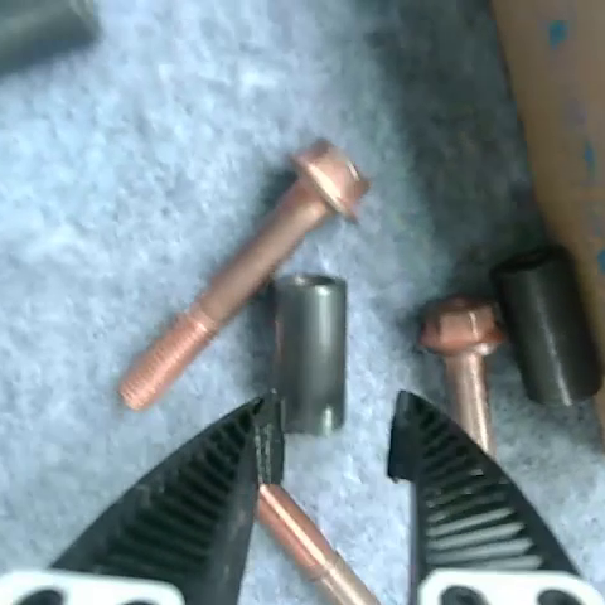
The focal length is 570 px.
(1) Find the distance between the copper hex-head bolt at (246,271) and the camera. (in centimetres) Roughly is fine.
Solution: From where the picture was taken, the copper hex-head bolt at (246,271) is about 13 cm away.
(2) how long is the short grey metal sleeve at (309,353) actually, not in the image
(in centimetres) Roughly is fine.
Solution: The real-world length of the short grey metal sleeve at (309,353) comes to approximately 4 cm.
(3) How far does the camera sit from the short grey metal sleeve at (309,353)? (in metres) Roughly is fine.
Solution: Looking through the camera, the short grey metal sleeve at (309,353) is about 0.13 m away.
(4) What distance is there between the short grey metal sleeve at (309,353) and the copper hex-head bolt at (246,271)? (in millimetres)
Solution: The copper hex-head bolt at (246,271) lies at a distance from the short grey metal sleeve at (309,353) of about 23 mm.
